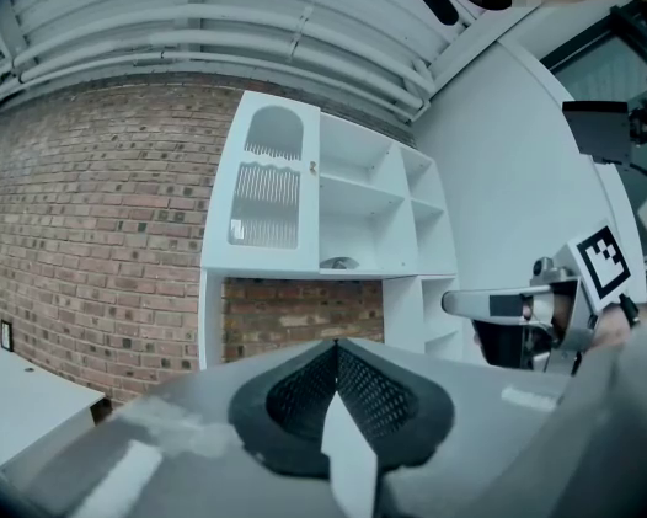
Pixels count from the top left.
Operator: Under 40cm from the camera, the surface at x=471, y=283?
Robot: no
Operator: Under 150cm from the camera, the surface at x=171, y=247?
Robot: yes
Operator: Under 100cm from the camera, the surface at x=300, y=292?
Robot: yes
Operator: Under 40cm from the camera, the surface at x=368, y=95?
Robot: no
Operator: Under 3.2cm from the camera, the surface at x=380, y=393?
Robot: no
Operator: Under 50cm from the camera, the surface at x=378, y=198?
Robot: no
